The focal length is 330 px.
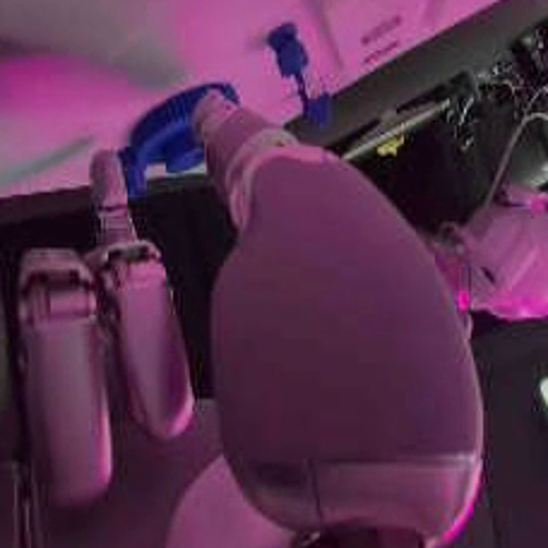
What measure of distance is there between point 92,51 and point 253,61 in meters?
0.082

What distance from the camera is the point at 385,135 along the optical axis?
149.1cm

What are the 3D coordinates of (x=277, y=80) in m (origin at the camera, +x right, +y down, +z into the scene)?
(0.005, -0.089, 0.175)

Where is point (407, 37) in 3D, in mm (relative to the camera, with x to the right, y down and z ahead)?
(94, -118, 184)

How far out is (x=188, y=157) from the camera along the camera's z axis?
6.23 inches

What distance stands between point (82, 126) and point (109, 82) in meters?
0.028

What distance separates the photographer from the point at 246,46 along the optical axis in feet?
0.395

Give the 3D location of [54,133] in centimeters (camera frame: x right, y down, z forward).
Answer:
(-8.6, -4.4, 10.2)

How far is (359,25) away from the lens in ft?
0.431

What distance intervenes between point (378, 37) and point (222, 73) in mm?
91

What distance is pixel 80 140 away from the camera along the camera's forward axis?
12.1 cm

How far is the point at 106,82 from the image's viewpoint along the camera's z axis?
0.093 metres

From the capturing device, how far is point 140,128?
0.448 feet

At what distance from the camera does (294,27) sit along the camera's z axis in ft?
0.395

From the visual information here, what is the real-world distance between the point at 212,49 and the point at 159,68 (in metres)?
0.022

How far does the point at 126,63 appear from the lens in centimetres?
8.9
